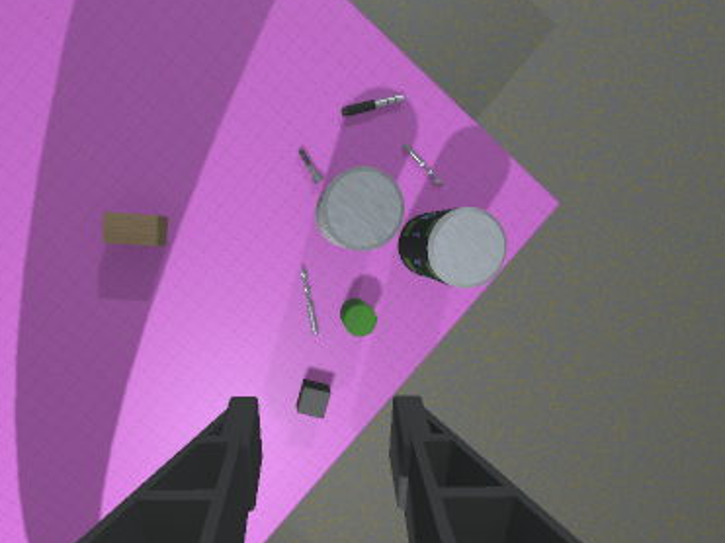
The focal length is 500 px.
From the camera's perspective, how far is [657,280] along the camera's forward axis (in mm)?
1347

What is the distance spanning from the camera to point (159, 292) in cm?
49.0

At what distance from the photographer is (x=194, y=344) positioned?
499 millimetres

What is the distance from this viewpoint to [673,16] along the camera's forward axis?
1299 mm

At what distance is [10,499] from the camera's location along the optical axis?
482mm

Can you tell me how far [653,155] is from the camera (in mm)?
1319

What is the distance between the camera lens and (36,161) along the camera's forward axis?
465 mm

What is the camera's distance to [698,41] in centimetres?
131.3

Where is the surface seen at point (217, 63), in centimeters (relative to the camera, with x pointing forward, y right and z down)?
(48.4, -14.3, -19.8)

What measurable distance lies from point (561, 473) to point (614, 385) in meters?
0.275

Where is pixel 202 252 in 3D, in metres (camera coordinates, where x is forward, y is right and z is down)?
(0.494, -0.165, -0.016)
